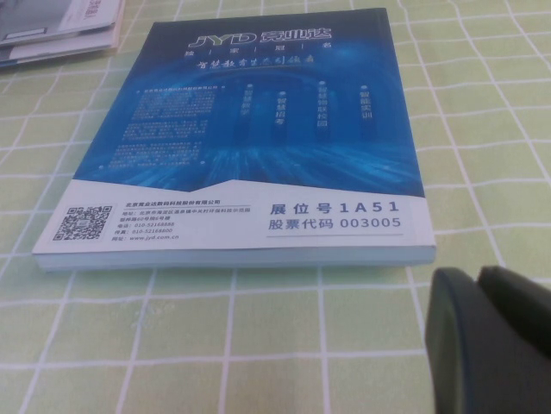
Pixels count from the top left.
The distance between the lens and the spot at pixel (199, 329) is 27.0 cm.
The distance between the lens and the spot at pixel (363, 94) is 36.5 cm.
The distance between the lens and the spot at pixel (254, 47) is 43.2 cm.
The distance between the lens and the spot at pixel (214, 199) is 29.9 cm.
